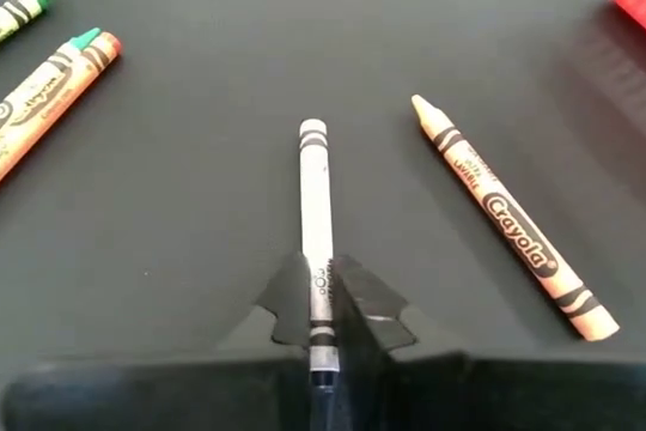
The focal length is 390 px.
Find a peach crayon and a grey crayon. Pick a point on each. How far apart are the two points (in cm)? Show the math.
Peach crayon: at (513, 234), depth ≈ 11.1 cm
Grey crayon: at (316, 204), depth ≈ 11.3 cm
Gap across the image ≈ 5.7 cm
Depth gap = 11.3 − 11.1 = 0.2 cm
Distance = √(gap across the image² + depth gap²) = √(5.7² + 0.2²) = 5.7 cm
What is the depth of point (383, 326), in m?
0.070
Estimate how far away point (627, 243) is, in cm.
11.7
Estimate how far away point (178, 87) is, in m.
0.135
